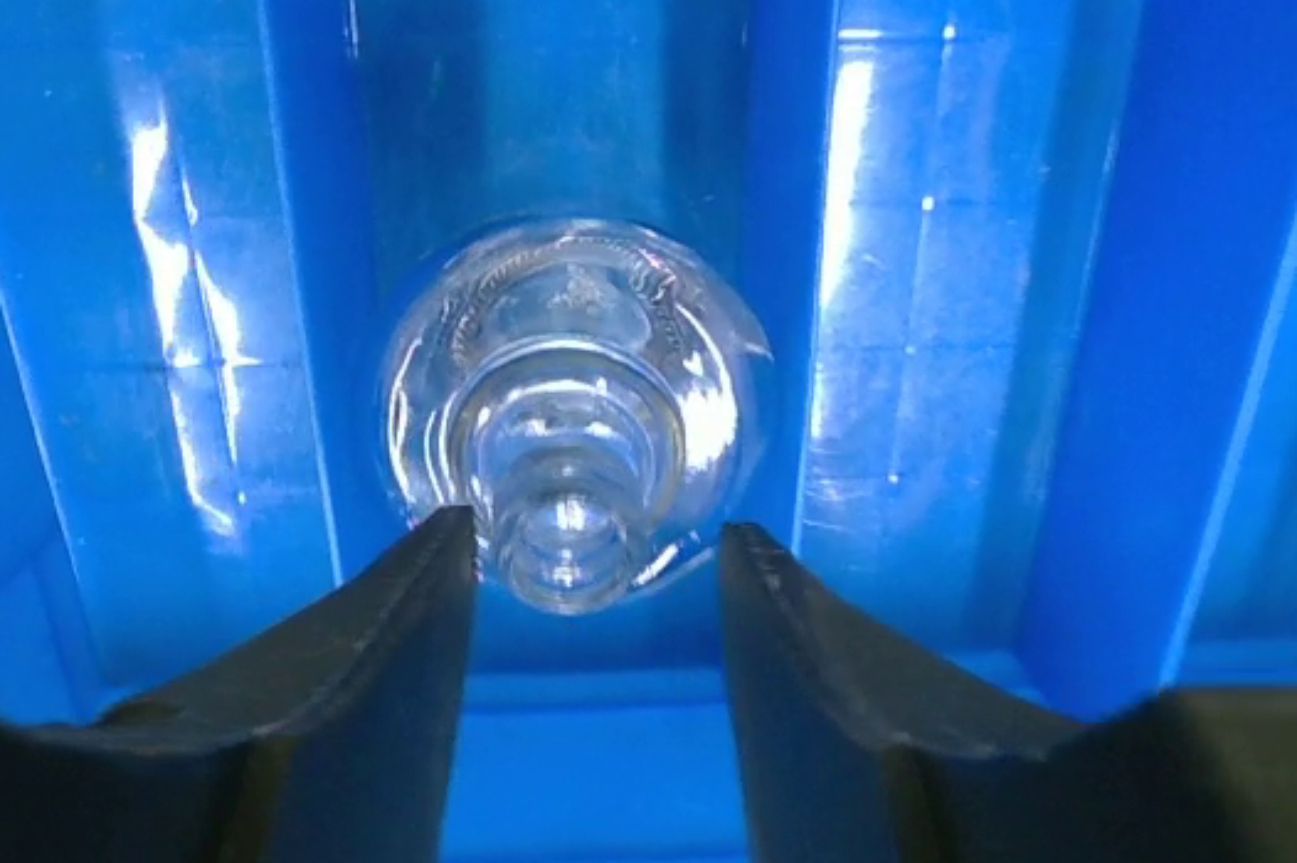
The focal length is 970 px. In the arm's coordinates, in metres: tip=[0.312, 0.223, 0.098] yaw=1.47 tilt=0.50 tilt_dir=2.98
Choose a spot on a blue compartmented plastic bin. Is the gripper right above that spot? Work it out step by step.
Blue compartmented plastic bin: pixel (1026, 124)
Going straight down, the gripper lands at: (592, 542)
Offset right in the picture ≈ 0.095 m
Offset up in the picture ≈ 0.057 m
Picture right, in the arm's axes = (cos(yaw), sin(yaw)) = (cos(1.47), sin(1.47)) = (0.101, 0.995)
Picture up, in the arm's axes = (-sin(yaw), cos(yaw)) = (-0.995, 0.101)
Move = offset right × picture right + offset up × picture up = 0.095 × (0.101, 0.995) + 0.057 × (-0.995, 0.101) = (-0.047, 0.100) m
Goal = tip + move = (0.312, 0.223) + (-0.047, 0.100) = (0.265, 0.323) m
Length of the move = √((-0.047)² + 0.100²) = 0.110 m
Lined up (within 0.02 m)? 0.110 ≥ 0.02, so no
